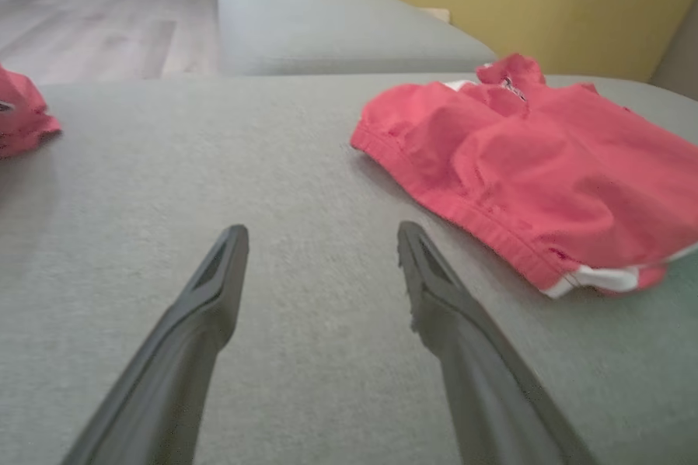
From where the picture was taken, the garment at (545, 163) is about 9.5 inches away.
